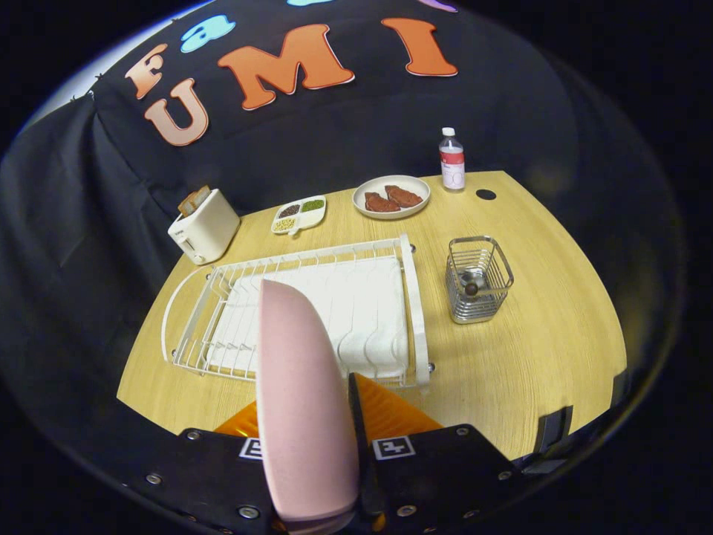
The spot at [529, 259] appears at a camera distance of 0.358 m.
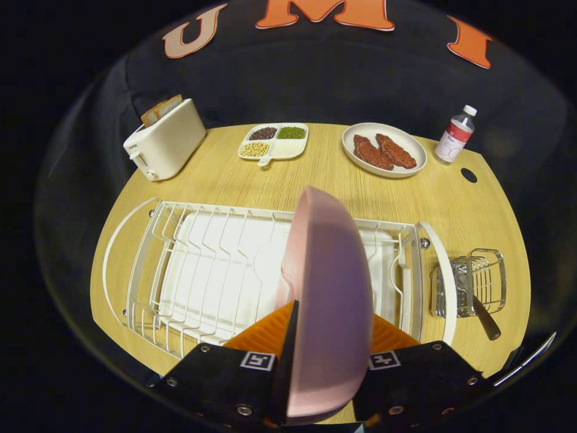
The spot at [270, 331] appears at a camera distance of 0.094 m.
